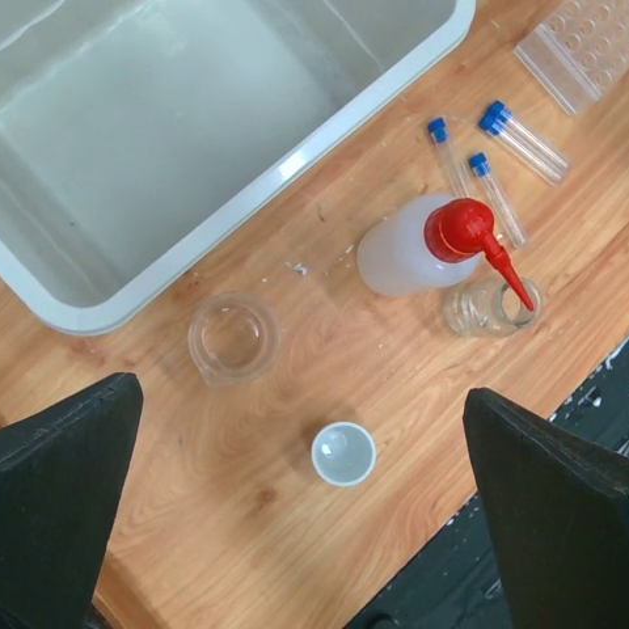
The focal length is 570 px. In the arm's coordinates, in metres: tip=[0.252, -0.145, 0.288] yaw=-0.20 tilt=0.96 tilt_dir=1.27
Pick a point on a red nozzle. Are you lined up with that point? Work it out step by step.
Red nozzle: at (465, 229)
Going straight down, the gripper lands at: (250, 373)
Offset right in the image ~ 0.104 m
Offset up in the image ~ 0.079 m
Image right, in the arm's axes = (cos(yaw), sin(yaw)) = (cos(-0.20), sin(-0.20)) = (0.980, -0.199)
Image up, in the arm's axes = (-sin(yaw), cos(yaw)) = (0.199, 0.980)
Move = offset right * image right + offset up * image up = 0.104 * (0.980, -0.199) + 0.079 * (0.199, 0.980) = (0.118, 0.057) m
Target = tip + move = (0.252, -0.145) + (0.118, 0.057) = (0.370, -0.088) m
Length of the move = sqrt(0.118**2 + 0.057**2) = 0.131 m
Lined up (within 0.02 m)? 0.131 >= 0.02, so no
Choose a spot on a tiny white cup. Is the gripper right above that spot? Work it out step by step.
Tiny white cup: at (345, 455)
Going straight down, the gripper lands at: (250, 373)
Offset right in the image ~ 0.069 m
Offset up in the image ~ -0.056 m
Image right, in the arm's axes = (cos(yaw), sin(yaw)) = (cos(-0.20), sin(-0.20)) = (0.980, -0.199)
Image up, in the arm's axes = (-sin(yaw), cos(yaw)) = (0.199, 0.980)
Move = offset right * image right + offset up * image up = 0.069 * (0.980, -0.199) + (-0.056) * (0.199, 0.980) = (0.056, -0.069) m
Target = tip + move = (0.252, -0.145) + (0.056, -0.069) = (0.308, -0.214) m
Length of the move = sqrt(0.056**2 + (-0.069)**2) = 0.089 m
Lined up (within 0.02 m)? 0.089 >= 0.02, so no
